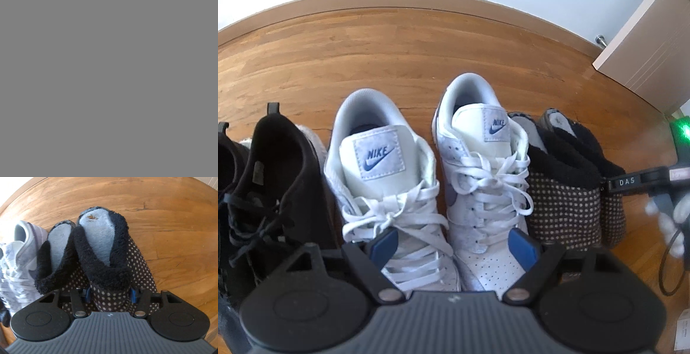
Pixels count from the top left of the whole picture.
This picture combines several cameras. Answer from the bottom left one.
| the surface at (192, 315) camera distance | 50 mm |
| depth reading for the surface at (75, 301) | 77 mm |
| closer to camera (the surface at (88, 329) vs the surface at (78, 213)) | the surface at (88, 329) |
